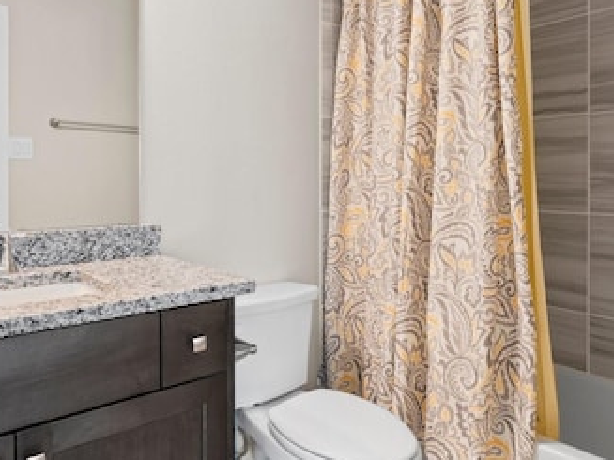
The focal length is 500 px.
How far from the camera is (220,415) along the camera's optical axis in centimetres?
118

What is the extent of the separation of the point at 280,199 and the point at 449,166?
0.69 m

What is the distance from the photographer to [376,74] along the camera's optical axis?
1.90 meters

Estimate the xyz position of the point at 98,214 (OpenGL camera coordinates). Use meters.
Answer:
(-0.64, 0.05, -1.48)

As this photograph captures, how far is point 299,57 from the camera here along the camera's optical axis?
6.58ft

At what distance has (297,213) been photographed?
2.08 metres

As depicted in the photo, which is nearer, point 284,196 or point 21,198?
point 21,198

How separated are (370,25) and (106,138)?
3.75ft

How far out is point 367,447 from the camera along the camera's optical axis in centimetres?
140

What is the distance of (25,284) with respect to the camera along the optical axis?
1197 mm

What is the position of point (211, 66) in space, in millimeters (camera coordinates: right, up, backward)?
(-345, 587, -1705)

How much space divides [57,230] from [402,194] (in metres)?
1.14

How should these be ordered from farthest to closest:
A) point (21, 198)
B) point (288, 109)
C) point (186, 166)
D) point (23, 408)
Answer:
point (288, 109), point (186, 166), point (21, 198), point (23, 408)

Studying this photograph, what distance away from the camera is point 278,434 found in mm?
1480

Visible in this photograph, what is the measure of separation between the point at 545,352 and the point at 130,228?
4.33 feet

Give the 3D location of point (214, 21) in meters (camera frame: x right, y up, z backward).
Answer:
(-0.33, 0.75, -1.70)

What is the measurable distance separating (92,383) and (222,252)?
88cm

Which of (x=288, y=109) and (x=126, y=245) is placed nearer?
(x=126, y=245)

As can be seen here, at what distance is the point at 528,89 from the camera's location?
4.98 ft

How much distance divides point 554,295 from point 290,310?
3.89 ft

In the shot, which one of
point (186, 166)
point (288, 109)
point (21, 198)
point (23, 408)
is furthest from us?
point (288, 109)

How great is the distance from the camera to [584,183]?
209 cm

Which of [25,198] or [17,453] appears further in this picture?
[25,198]
